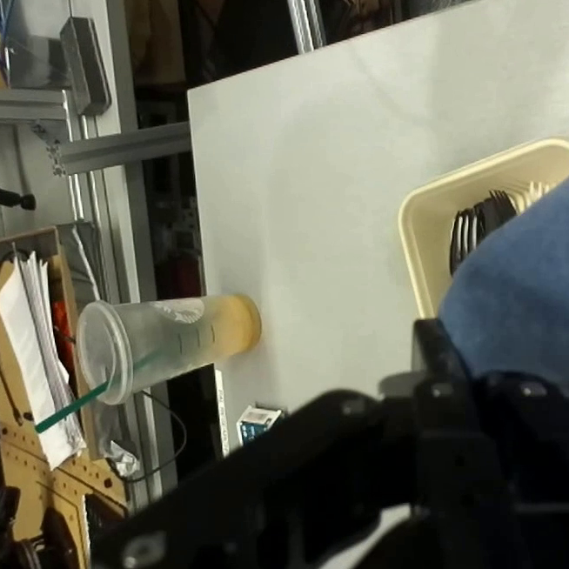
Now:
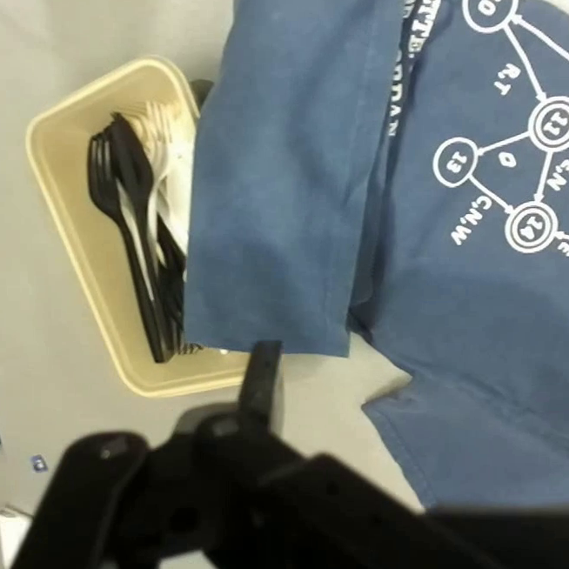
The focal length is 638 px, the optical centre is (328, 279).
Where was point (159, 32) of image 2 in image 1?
[552, 112]
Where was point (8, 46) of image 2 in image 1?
[383, 122]
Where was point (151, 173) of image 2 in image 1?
hidden
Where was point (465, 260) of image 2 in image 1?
out of view
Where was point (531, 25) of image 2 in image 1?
out of view
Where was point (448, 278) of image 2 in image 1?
out of view
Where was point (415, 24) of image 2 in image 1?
out of view
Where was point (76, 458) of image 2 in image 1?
on the gripper
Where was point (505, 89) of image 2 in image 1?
out of view
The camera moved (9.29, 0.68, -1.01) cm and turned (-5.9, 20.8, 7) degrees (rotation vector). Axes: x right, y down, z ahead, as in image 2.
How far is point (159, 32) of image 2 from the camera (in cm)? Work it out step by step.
In image 1: (552, 112)
Lens distortion: small
Without the rotation = (552, 112) rotated by (5.9, -20.8, -7) degrees = (290, 38)
Shift in x = 290 - 159 = 131 px
Pixels from centre = 290 - 328 = -38 px
Depth = (focal length * move right - pixels from centre * move ahead) / shift = (638 * 9.29 - (-38) * (-1.01)) / 131 = (5927.02 - 38.38) / 131 = 5888.64 / 131 = 45.0 cm
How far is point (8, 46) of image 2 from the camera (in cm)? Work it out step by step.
In image 1: (383, 122)
Lens distortion: small
Without the rotation = (383, 122) rotated by (5.9, -20.8, -7) degrees = (119, 50)
Shift in x = 119 - 8 = 111 px
Pixels from centre = 119 - 328 = -209 px
Depth = (focal length * move right - pixels from centre * move ahead) / shift = (638 * 9.29 - (-209) * (-1.01)) / 111 = (5927.02 - 211.09) / 111 = 5715.93 / 111 = 51.5 cm
